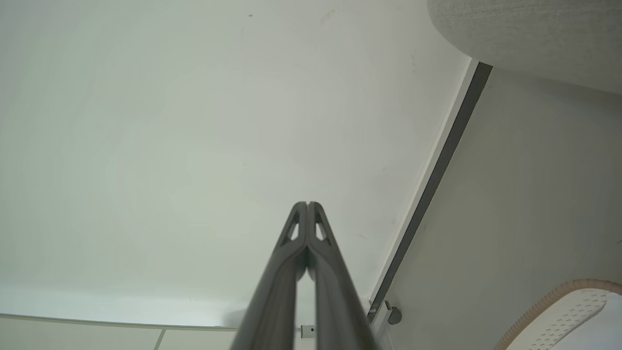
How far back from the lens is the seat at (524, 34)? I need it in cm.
The depth is 19.5 centimetres.
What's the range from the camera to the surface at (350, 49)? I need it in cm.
Depth: 53.2 centimetres.
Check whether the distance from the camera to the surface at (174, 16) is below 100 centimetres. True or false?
True.
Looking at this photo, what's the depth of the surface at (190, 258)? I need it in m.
I'd estimate 0.870 metres.
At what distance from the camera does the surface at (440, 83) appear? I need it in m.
Close to 0.584 metres.
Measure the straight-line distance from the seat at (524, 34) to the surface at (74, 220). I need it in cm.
Estimated: 112.6 centimetres.
